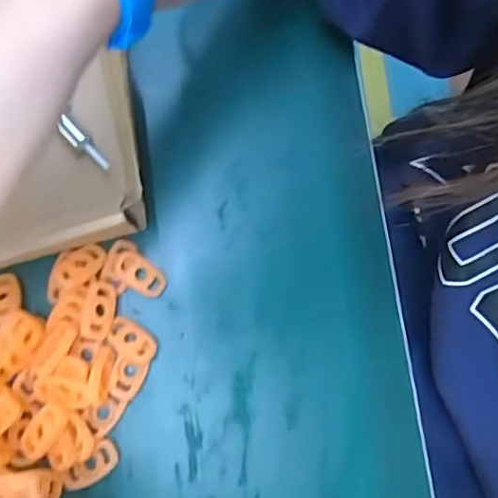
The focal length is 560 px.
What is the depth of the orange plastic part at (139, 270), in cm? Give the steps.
Edge pixels: (112, 249), (161, 294)
Actual size ≈ 3.9 cm
Apparent size = √((161 - 112)² + (294 - 249)²) = 67 px
Depth = focal length × actual size / apparent size = 560 × 3.9 / 67 = 32.6 cm
